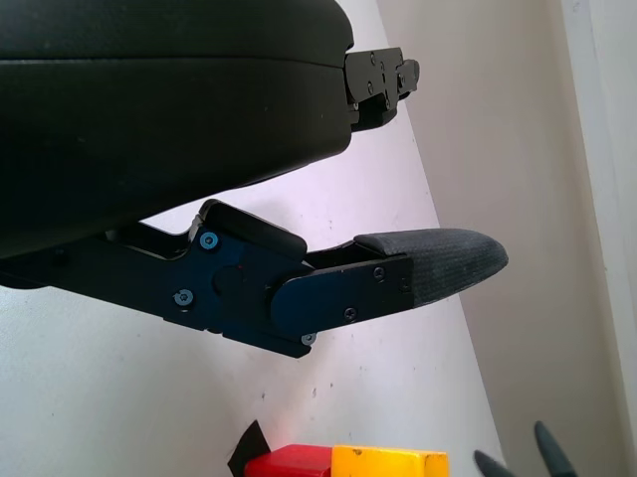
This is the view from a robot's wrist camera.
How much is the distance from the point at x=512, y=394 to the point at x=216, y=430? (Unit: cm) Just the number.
58.4
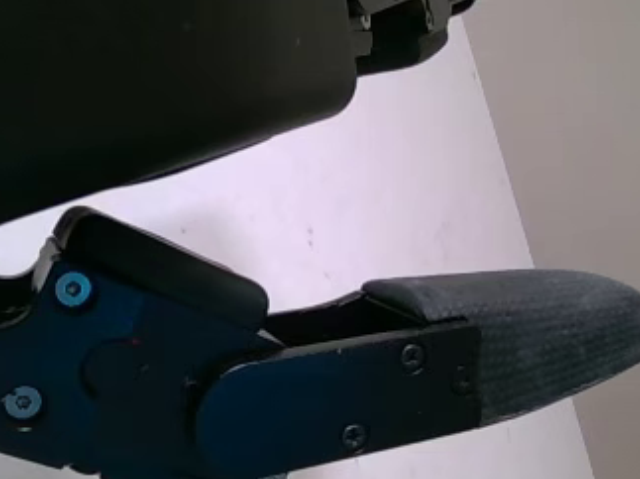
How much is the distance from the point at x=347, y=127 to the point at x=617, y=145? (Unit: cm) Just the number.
24.4
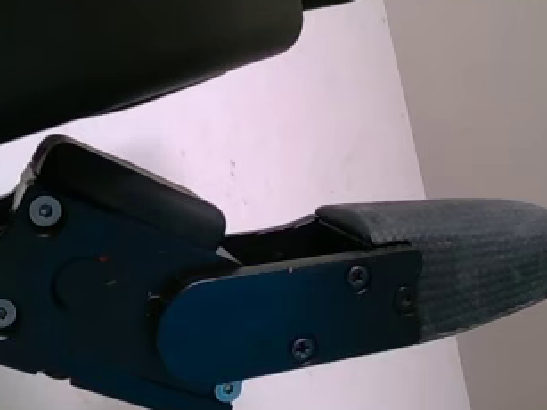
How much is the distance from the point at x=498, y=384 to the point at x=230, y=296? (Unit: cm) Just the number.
60.9
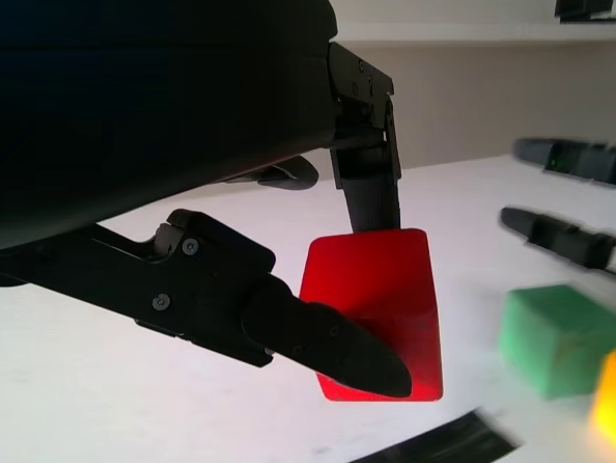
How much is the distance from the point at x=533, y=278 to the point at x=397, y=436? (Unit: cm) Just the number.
18.9
